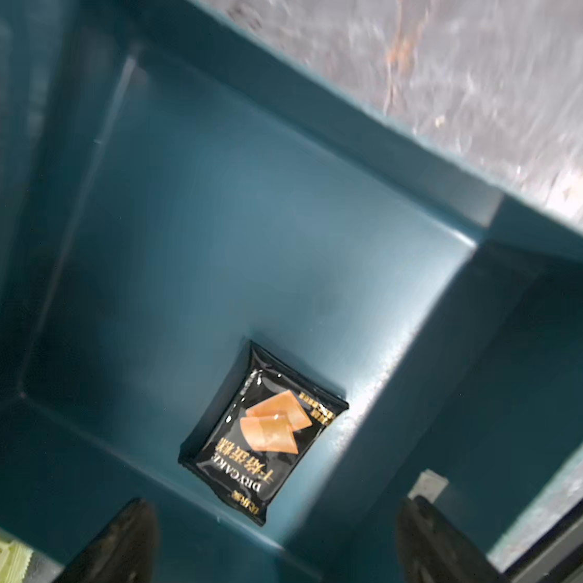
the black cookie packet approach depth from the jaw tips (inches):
2.3
